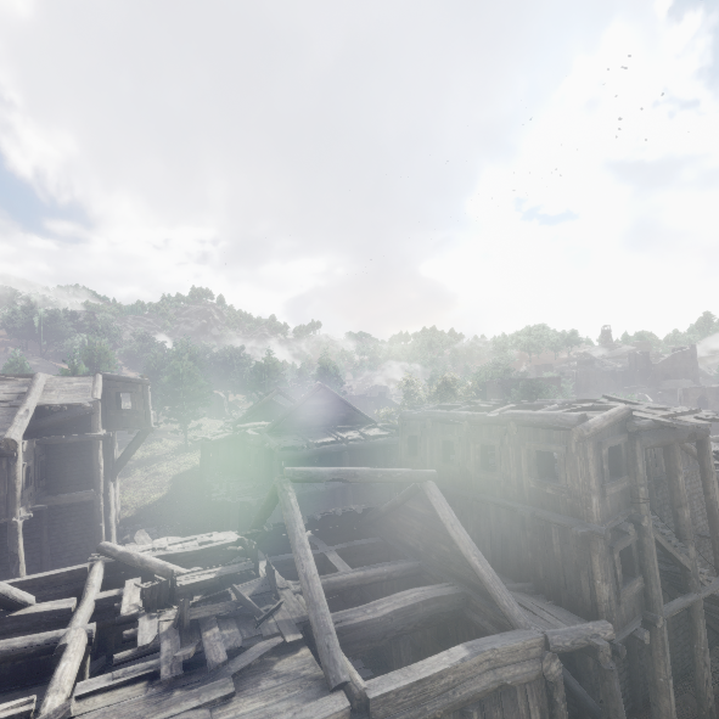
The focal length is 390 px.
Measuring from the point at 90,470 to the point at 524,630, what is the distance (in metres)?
21.2

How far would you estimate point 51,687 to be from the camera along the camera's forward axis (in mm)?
6932

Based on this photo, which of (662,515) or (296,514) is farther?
(662,515)

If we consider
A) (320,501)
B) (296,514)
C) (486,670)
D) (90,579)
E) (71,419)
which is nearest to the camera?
(486,670)

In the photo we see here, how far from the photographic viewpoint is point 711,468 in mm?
13549

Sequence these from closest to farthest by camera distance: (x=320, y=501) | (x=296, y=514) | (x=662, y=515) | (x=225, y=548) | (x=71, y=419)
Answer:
(x=296, y=514)
(x=225, y=548)
(x=662, y=515)
(x=71, y=419)
(x=320, y=501)

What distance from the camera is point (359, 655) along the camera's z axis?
15064mm

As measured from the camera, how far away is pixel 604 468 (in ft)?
35.7

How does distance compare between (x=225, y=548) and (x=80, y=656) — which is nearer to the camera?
(x=80, y=656)

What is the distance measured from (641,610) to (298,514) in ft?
33.5

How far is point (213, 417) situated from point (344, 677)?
62462 millimetres

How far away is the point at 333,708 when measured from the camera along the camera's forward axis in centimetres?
643

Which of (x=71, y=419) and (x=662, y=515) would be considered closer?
(x=662, y=515)

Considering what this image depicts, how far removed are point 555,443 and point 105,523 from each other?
21.9m

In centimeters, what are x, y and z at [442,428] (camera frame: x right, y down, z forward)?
(341, 293, 1600)

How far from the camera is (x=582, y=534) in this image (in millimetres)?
10248

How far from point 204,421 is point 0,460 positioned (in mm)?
43475

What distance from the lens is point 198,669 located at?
24.8 ft

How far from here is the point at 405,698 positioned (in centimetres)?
690

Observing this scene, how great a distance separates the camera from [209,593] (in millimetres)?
10181

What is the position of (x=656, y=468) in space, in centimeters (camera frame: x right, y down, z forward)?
(1221, 458, 1594)

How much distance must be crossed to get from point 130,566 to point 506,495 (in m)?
12.7

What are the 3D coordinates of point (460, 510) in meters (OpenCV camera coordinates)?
(3.84, 5.81, 14.67)
